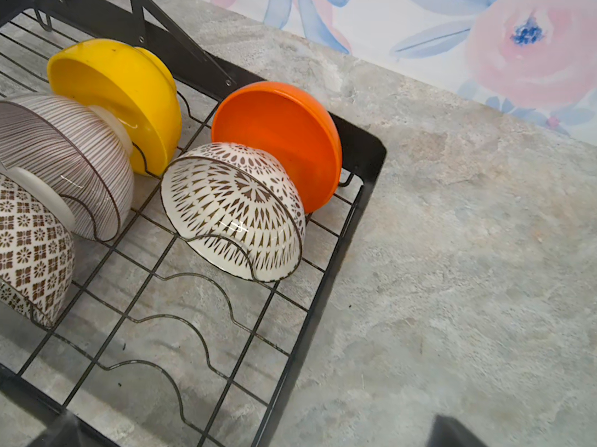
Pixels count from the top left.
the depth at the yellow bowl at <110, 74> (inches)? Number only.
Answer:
9.8
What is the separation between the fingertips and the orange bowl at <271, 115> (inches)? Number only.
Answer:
9.2
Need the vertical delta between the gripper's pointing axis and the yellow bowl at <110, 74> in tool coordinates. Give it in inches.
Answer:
up: 2.4
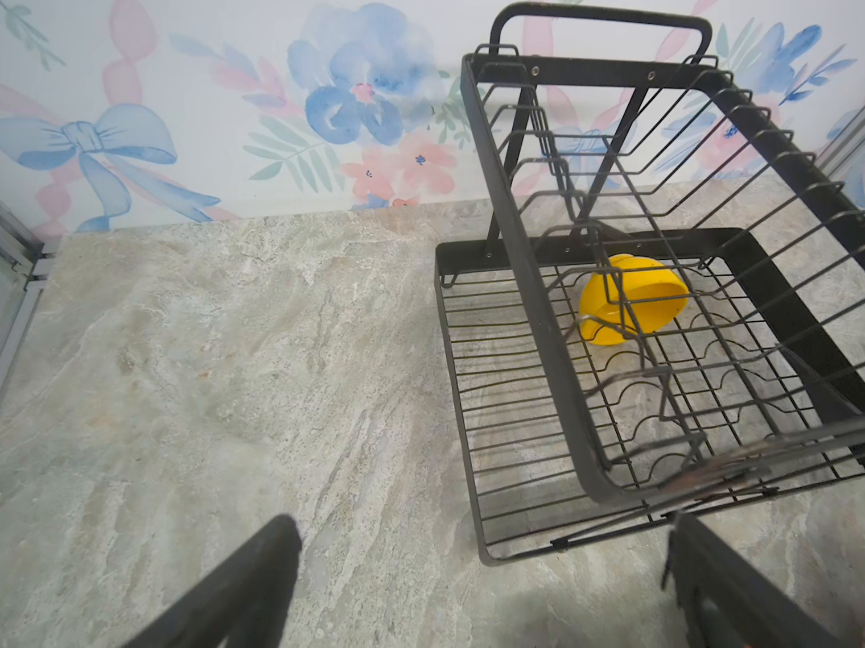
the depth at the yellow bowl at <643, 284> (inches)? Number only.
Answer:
14.1
